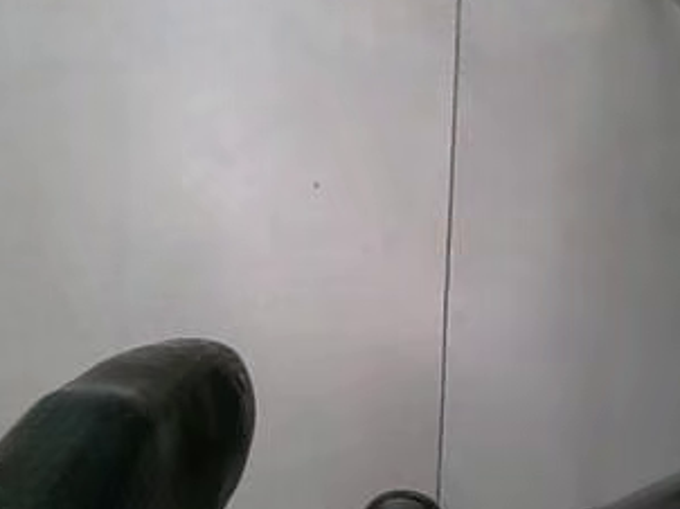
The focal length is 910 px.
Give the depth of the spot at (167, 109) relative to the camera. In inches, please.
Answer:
~26.8in
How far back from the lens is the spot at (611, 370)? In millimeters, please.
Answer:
~624mm
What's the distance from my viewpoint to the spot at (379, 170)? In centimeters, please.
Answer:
~65.6cm
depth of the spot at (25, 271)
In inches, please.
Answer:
~27.0in
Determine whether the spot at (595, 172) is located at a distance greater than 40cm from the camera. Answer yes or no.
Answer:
Yes
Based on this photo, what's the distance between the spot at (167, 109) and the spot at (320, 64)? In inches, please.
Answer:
~4.5in
